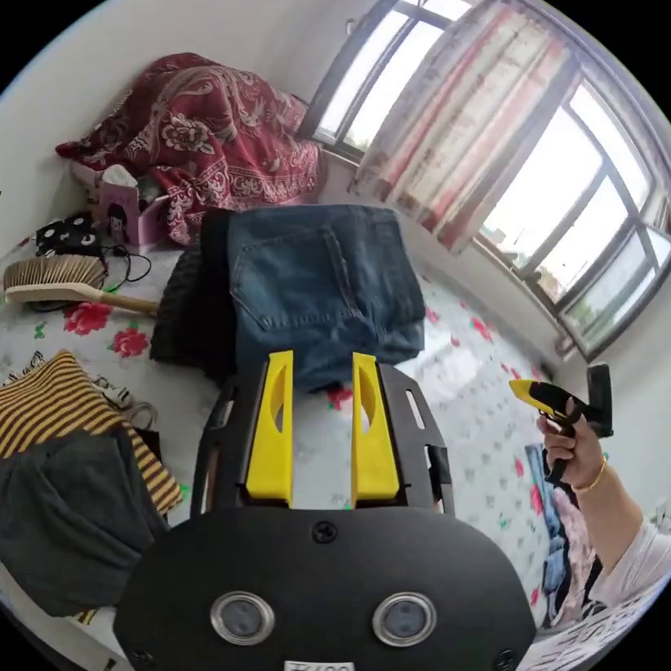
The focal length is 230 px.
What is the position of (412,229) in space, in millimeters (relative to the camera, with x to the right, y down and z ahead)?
(489, -676, 1342)

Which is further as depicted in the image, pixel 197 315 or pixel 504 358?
pixel 504 358

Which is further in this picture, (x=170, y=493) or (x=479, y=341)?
(x=479, y=341)

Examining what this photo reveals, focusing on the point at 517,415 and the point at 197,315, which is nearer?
the point at 197,315

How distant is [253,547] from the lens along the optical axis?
0.04 meters

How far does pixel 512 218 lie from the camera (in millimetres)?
1283

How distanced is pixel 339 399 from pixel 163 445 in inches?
14.36

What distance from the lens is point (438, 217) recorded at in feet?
4.03

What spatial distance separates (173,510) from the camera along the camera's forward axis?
222mm

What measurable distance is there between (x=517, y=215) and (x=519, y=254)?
0.31 metres

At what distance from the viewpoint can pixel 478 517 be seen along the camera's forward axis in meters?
0.41

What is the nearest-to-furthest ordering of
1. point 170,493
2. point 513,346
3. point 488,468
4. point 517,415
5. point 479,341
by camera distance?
point 170,493 < point 488,468 < point 517,415 < point 479,341 < point 513,346

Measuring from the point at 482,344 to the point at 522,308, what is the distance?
756 mm

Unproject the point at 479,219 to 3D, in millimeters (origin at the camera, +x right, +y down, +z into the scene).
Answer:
(881, -722, 1161)

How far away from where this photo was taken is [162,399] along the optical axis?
1.075 feet

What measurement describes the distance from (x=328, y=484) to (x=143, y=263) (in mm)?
744

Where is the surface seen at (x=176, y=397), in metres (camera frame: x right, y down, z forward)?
(-0.286, 0.106, 0.344)

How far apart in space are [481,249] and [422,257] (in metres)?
0.41

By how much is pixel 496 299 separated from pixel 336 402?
1.59 metres

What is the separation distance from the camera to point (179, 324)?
0.35 m

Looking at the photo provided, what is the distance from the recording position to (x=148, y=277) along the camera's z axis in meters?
0.49

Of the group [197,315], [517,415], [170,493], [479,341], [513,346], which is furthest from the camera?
[513,346]

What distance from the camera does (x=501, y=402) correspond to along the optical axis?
32.61 inches
